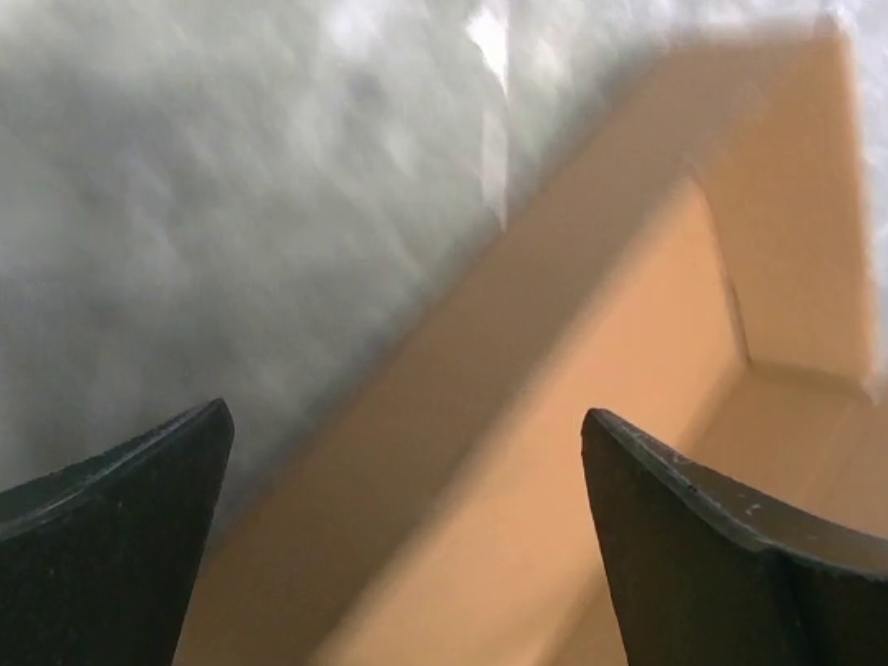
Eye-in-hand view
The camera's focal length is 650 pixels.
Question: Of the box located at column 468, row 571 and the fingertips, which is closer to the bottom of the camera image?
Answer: the box located at column 468, row 571

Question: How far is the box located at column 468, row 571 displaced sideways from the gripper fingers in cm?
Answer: right 2.1

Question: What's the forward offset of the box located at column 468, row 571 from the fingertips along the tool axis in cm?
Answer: 0.7

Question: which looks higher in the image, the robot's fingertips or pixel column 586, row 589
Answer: the robot's fingertips

